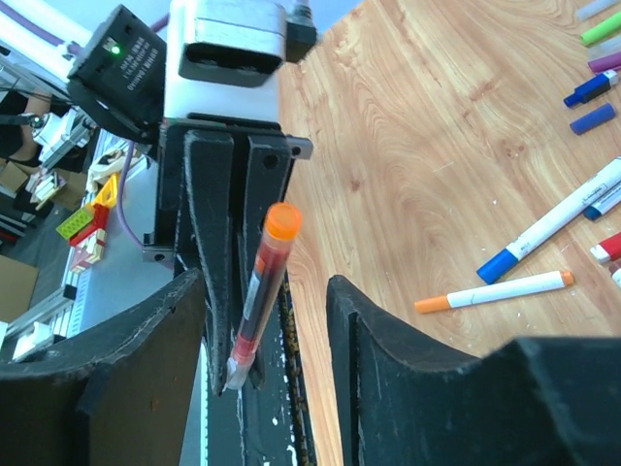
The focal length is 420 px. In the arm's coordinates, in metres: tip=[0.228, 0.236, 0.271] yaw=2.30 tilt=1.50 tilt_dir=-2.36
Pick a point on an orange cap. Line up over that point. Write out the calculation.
Orange cap: pixel (283, 218)
Spot straight below the gripper: (469, 406)
Offset right in the picture ~ 0.031 m, ignoring height (the point only appears left of the landing spot because of the viewpoint)
Offset up in the picture ~ -0.005 m, ignoring height (the point only appears above the landing spot because of the viewpoint)
Picture right, in the arm's axes = (cos(yaw), sin(yaw)) = (cos(2.30), sin(2.30)) = (-0.666, 0.746)
Picture up, in the arm's axes = (-sin(yaw), cos(yaw)) = (-0.746, -0.666)
Move = offset right * picture right + offset up * picture up = 0.031 * (-0.666, 0.746) + (-0.005) * (-0.746, -0.666) = (-0.017, 0.026) m
Target = tip + move = (0.228, 0.236) + (-0.017, 0.026) = (0.211, 0.262) m
Distance to move = sqrt((-0.017)**2 + 0.026**2) = 0.031 m
Lined up already (within 0.02 m)? 0.031 >= 0.02, so no
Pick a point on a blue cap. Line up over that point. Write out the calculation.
Blue cap: pixel (501, 264)
Spot straight below the gripper: (469, 406)
Offset right in the picture ~ 0.054 m
Offset up in the picture ~ 0.101 m
Picture right, in the arm's axes = (cos(yaw), sin(yaw)) = (cos(2.30), sin(2.30)) = (-0.666, 0.746)
Picture up, in the arm's axes = (-sin(yaw), cos(yaw)) = (-0.746, -0.666)
Move = offset right * picture right + offset up * picture up = 0.054 * (-0.666, 0.746) + 0.101 * (-0.746, -0.666) = (-0.111, -0.027) m
Target = tip + move = (0.228, 0.236) + (-0.111, -0.027) = (0.117, 0.209) m
Distance to move = sqrt((-0.111)**2 + (-0.027)**2) = 0.114 m
Lined up already (within 0.02 m)? 0.114 >= 0.02, so no
